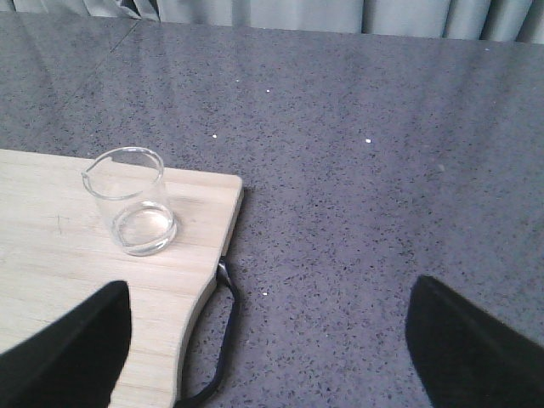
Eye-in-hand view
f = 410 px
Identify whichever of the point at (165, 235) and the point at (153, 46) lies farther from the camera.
The point at (153, 46)

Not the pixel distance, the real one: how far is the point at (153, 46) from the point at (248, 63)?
13.6 centimetres

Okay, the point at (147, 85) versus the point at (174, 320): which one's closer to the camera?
The point at (174, 320)

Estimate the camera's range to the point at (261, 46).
56.2 centimetres

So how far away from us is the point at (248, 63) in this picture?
52.9 centimetres

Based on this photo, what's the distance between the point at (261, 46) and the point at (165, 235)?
35.4 centimetres

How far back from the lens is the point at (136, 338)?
11.3 centimetres

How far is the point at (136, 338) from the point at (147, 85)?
42.7 centimetres

